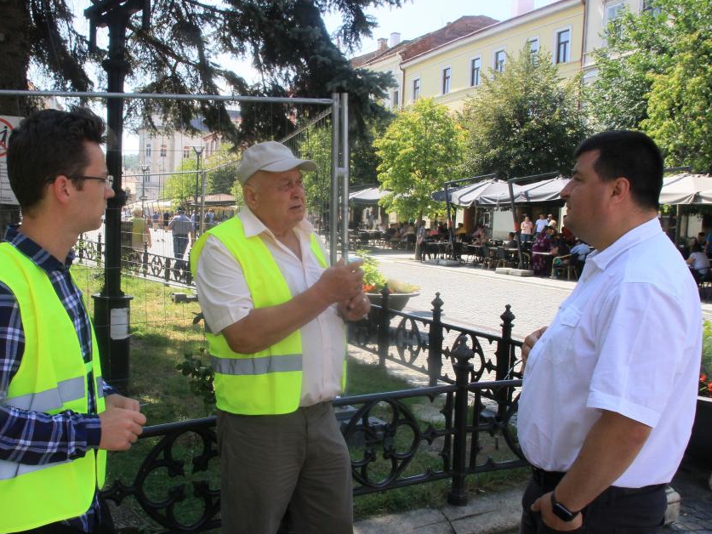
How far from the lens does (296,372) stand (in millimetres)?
2195

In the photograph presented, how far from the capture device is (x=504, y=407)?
4011 millimetres

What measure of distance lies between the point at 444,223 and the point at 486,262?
10580 mm

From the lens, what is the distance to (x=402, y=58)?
1852 inches

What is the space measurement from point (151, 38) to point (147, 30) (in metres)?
0.15

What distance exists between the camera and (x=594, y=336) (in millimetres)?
1861

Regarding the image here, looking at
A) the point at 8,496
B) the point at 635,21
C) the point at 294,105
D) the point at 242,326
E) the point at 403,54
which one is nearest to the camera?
the point at 8,496

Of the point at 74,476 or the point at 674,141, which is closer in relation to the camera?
the point at 74,476

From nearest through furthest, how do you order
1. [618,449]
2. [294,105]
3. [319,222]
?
[618,449] → [319,222] → [294,105]

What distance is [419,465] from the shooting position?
4.39 meters

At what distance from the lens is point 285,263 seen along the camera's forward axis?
2317mm

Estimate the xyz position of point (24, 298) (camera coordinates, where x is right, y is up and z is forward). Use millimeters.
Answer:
(-751, -72, 1375)

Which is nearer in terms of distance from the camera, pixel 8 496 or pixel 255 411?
pixel 8 496

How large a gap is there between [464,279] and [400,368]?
11154mm

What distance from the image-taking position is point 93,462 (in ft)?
5.25

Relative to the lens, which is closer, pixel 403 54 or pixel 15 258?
pixel 15 258

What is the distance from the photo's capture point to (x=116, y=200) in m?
4.36

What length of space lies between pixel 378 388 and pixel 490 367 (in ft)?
4.07

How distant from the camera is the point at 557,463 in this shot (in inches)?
79.1

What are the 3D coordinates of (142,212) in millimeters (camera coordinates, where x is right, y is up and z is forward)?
(-1532, 394, 4420)

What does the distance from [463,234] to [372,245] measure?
7780mm

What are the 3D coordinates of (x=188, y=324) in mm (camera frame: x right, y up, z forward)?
(-1439, -493, 5294)

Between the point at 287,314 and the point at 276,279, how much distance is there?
0.21 metres
